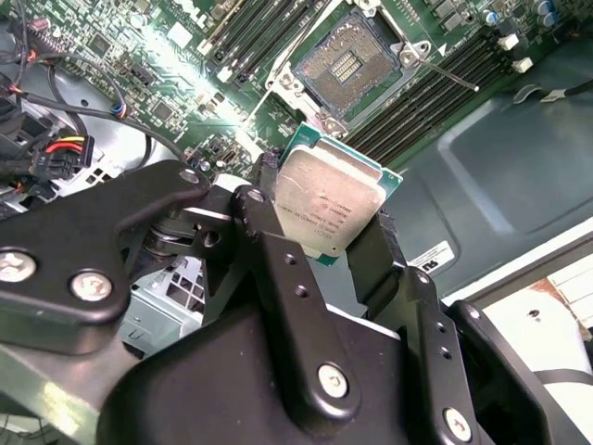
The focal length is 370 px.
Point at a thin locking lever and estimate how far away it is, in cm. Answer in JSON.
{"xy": [455, 80], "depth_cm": 26.1}
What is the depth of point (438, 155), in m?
0.277
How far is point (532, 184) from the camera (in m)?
0.203
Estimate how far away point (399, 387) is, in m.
0.080
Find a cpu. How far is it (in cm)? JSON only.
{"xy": [329, 198], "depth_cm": 14.6}
